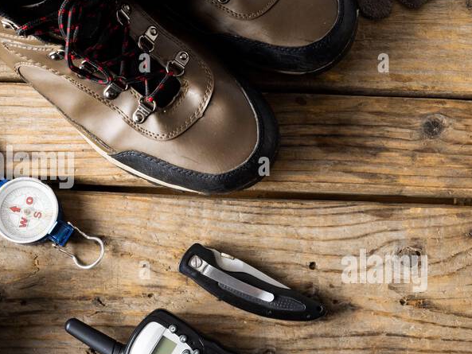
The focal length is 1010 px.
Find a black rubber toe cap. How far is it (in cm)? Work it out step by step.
Position in the image: (221, 179)
Edge pixels: (126, 167), (279, 140)
Apparent span = √((279 − 126)² + (167 − 140)²) = 155 px
Actual span ≈ 10.5 cm
Depth = focal length × actual span ÷ apparent span = 1010 × 10.5 ÷ 155 = 68.4 cm
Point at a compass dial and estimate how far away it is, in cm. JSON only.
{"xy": [25, 210], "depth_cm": 69.9}
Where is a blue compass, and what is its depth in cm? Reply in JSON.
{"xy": [2, 196], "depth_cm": 69.7}
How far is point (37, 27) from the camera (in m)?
0.623
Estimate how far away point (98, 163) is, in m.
0.712
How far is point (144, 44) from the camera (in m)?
0.656
